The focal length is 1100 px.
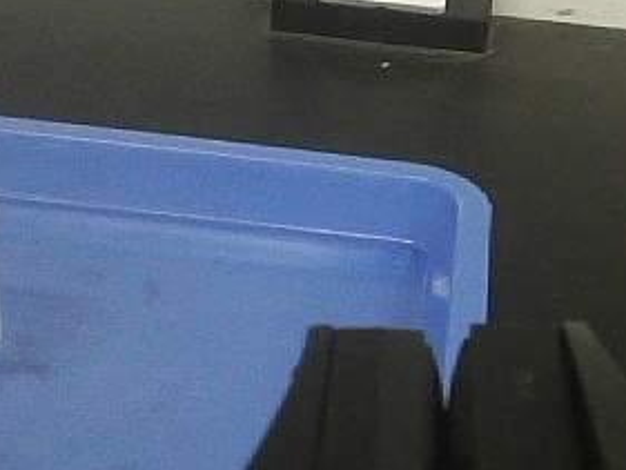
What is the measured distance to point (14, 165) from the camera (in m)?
0.519

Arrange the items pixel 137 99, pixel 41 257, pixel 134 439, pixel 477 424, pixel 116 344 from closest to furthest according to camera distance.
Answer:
pixel 477 424, pixel 134 439, pixel 116 344, pixel 41 257, pixel 137 99

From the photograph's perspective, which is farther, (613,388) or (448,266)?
(448,266)

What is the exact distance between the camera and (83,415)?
0.410 meters

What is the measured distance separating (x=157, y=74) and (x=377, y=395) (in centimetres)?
57.8

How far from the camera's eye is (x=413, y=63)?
2.293 ft

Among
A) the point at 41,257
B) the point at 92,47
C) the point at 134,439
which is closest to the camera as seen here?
the point at 134,439

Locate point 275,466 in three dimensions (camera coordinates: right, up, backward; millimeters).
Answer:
(-3, -19, -95)

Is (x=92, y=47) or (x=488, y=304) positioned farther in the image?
(x=92, y=47)

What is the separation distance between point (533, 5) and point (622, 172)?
0.256 m

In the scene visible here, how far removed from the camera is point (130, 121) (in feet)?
1.980

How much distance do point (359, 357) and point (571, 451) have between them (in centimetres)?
2.3

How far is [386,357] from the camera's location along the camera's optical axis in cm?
10.8

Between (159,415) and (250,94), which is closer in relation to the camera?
(159,415)

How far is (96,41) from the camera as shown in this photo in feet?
2.294

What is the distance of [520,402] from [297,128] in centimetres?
51.5

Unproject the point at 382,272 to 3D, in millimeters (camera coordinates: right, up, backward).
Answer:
(30, -17, -488)

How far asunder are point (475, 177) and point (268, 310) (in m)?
0.159

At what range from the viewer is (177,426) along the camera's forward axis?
1.328ft

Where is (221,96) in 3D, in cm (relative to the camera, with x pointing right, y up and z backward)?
(-5.2, 7.9, -64.0)

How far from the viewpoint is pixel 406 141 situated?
0.601 m

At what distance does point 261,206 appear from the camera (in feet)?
1.663

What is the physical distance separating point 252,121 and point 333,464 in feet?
1.728
